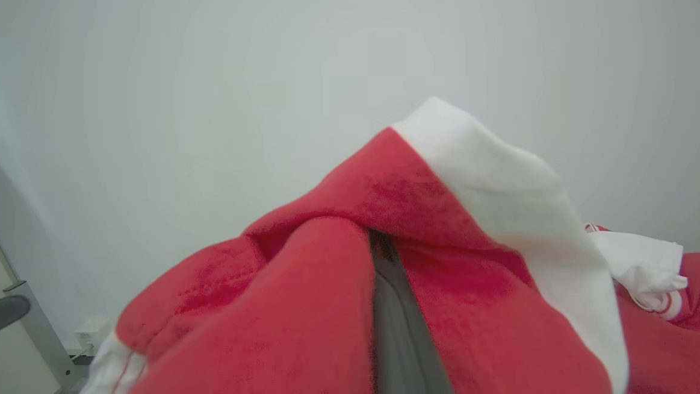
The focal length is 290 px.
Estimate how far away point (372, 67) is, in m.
0.572
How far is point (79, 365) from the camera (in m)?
0.861
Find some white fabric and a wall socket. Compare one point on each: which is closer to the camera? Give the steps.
White fabric: at (641, 257), depth ≈ 26.6 cm
Wall socket: at (93, 331), depth ≈ 81.0 cm
Comparison: 26.6 < 81.0
Closer: white fabric
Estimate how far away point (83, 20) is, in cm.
58.1
